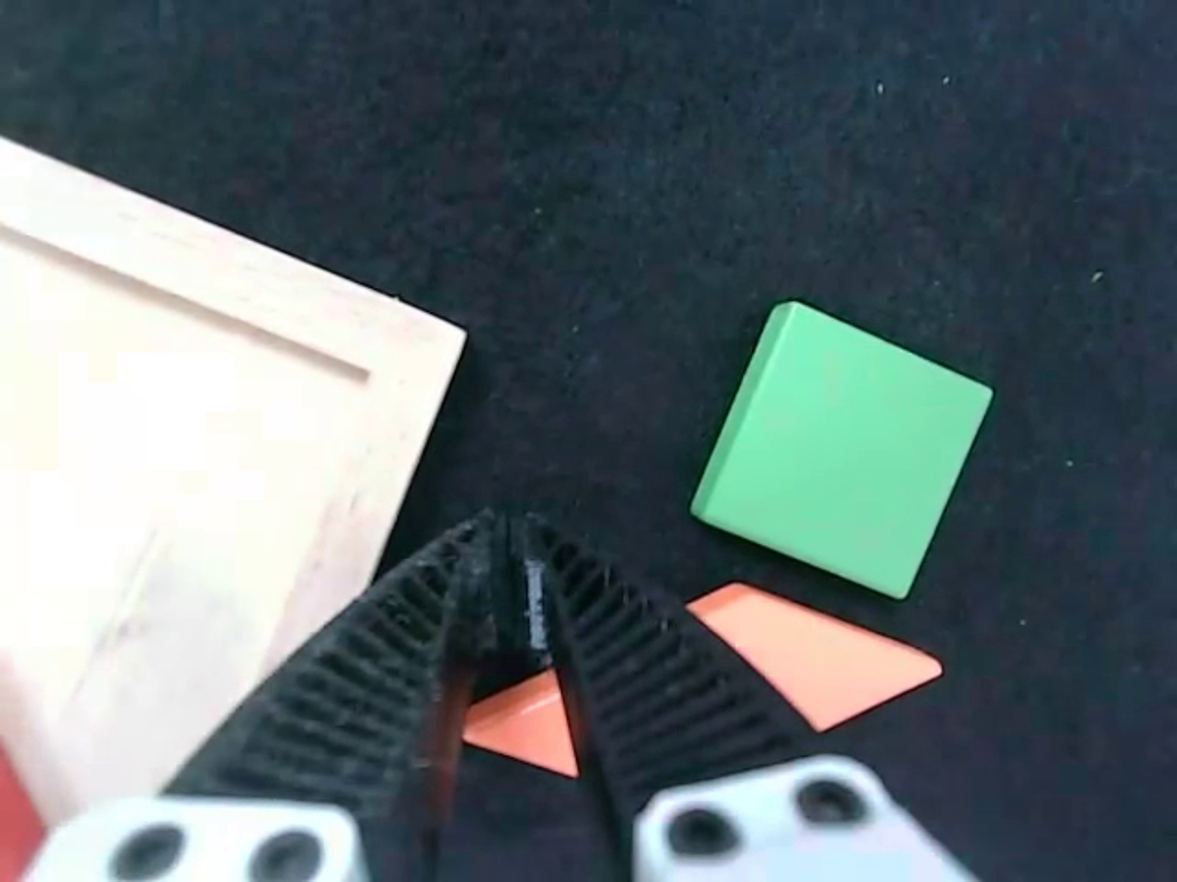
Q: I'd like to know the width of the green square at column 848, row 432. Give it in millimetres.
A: 36mm
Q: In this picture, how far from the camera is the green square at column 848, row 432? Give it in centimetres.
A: 12.7cm
